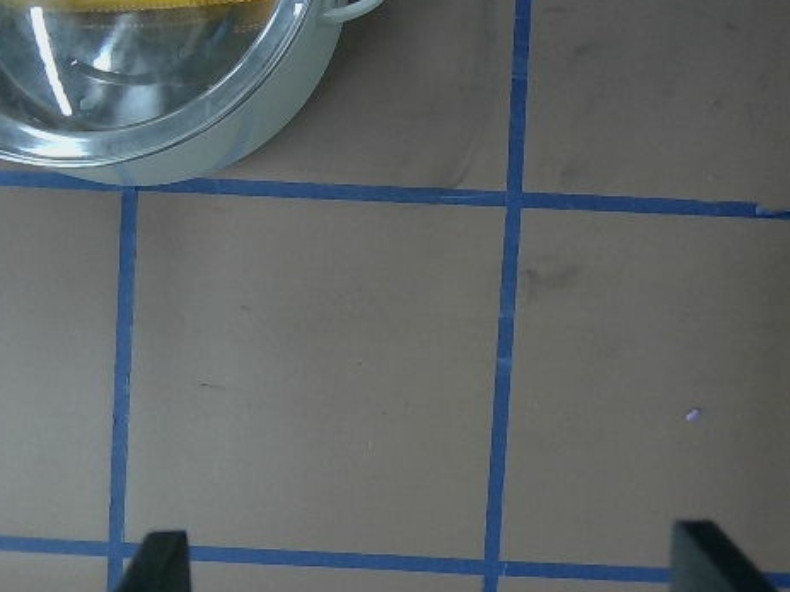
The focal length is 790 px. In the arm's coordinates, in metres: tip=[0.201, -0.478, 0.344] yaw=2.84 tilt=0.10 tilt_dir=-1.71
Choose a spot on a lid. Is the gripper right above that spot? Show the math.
Lid: pixel (29, 81)
Where the gripper would land: (396, 343)
Gap right in the image ≈ -0.199 m
Gap up in the image ≈ 0.155 m
Image right, in the arm's axes = (cos(yaw), sin(yaw)) = (cos(2.84), sin(2.84)) = (-0.955, 0.297)
Image up, in the arm's axes = (-sin(yaw), cos(yaw)) = (-0.297, -0.955)
Move = gap right × image right + gap up × image up = -0.199 × (-0.955, 0.297) + 0.155 × (-0.297, -0.955) = (0.144, -0.207) m
Target = tip + move = (0.201, -0.478) + (0.144, -0.207) = (0.345, -0.685) m
Distance to move = √(0.144² + (-0.207)²) = 0.252 m
Lined up (within 0.02 m)? 0.252 ≥ 0.02, so no
